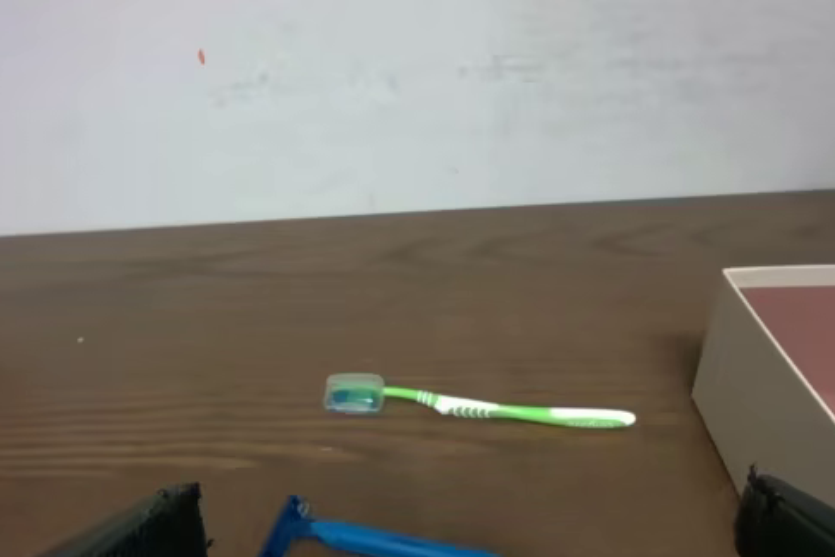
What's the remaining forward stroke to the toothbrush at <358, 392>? 0.215 m.
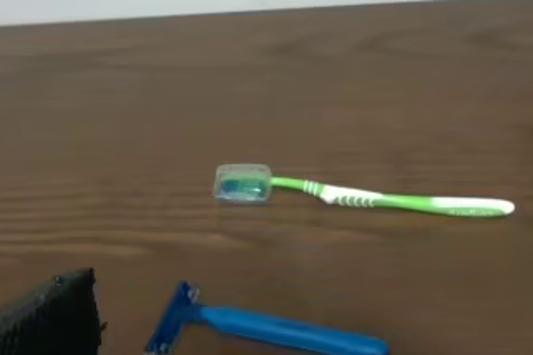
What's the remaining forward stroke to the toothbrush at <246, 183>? 0.218 m.
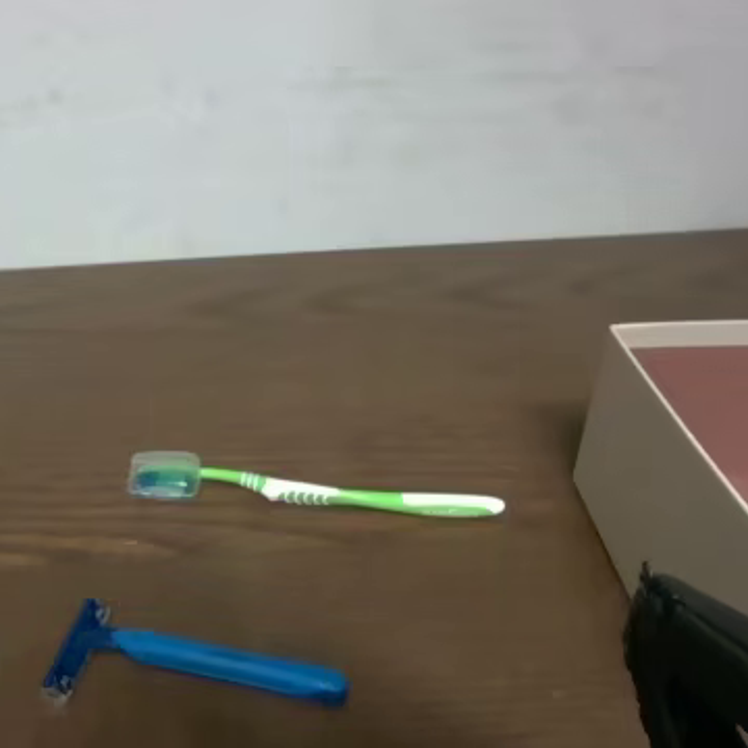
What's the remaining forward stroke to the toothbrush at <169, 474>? 0.218 m.
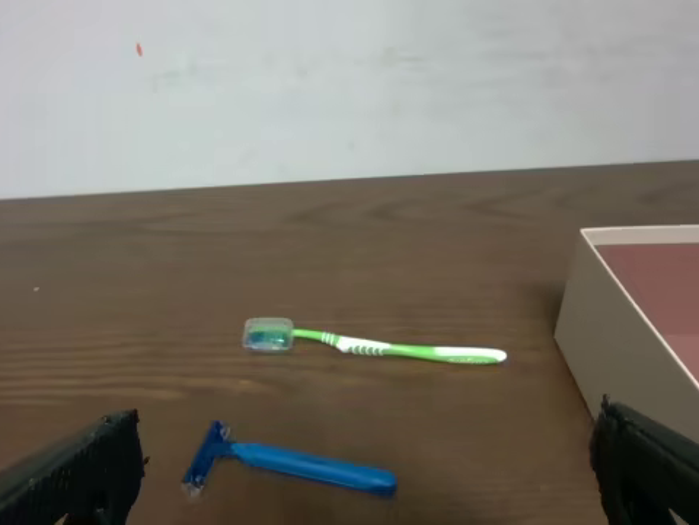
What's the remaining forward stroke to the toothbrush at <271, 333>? 0.219 m.
